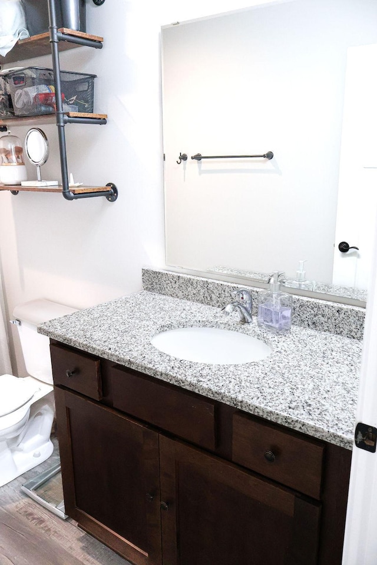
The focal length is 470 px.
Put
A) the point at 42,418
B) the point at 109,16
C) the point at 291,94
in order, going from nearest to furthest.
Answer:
1. the point at 291,94
2. the point at 109,16
3. the point at 42,418

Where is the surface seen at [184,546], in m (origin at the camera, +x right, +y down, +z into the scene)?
(-0.01, 0.78, 1.40)

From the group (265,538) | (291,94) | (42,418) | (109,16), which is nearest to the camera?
(265,538)

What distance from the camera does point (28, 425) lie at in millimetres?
2404

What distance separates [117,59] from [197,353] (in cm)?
118

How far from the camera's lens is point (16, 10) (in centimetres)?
187

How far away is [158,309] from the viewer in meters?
1.74

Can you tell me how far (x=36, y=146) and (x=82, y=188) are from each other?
1.34ft

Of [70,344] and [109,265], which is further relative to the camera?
[109,265]

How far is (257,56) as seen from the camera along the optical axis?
1525 mm

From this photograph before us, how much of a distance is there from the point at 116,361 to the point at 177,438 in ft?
0.90

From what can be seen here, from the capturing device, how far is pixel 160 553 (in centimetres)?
147

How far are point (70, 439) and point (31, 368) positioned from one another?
2.66ft

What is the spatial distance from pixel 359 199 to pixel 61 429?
126 cm

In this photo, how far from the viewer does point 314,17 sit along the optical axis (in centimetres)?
139

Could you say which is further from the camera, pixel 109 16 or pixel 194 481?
pixel 109 16

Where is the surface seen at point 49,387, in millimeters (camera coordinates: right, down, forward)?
(-682, 517, 2330)

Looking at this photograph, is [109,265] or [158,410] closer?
[158,410]

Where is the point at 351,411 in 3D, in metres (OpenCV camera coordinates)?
(0.36, 0.28, 1.04)

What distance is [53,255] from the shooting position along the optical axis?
93.7 inches

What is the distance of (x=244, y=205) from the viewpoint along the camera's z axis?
1654 mm

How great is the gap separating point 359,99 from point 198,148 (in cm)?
58

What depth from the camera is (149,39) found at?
174cm
